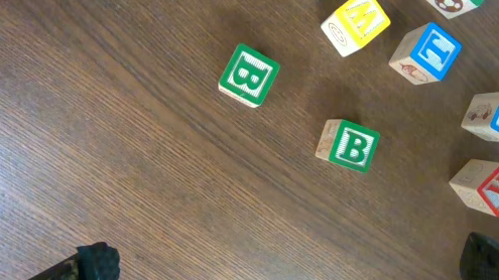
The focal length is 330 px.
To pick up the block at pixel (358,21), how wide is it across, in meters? Around 0.040 m, I'd say.
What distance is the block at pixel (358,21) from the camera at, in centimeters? Roughly 21.6 cm from the viewpoint.
